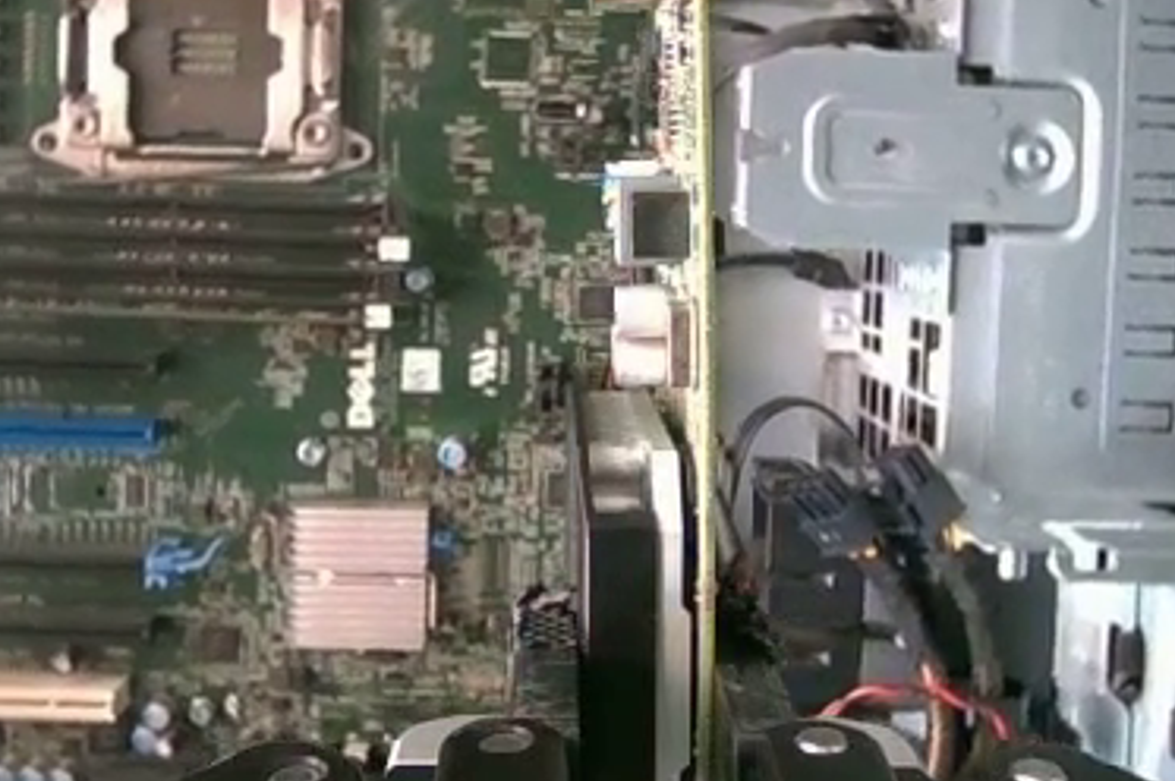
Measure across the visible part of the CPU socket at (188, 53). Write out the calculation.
Physical size ≈ 8.5 cm
Endpoints: (57, 49), (341, 59)
Size in pixels = √((341 − 57)² + (59 − 49)²) = 284 px
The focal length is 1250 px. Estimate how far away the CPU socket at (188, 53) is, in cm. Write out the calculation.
Depth = focal length × physical size / size in pixels = 1250 × 8.5 / 284 = 37.4 cm
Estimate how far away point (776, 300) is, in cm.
39.8
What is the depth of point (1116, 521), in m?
0.28
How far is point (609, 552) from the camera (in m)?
0.13
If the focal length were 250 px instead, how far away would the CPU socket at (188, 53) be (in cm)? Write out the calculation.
Depth = focal length × physical size / size in pixels = 250 × 8.5 / 284 = 7.5 cm
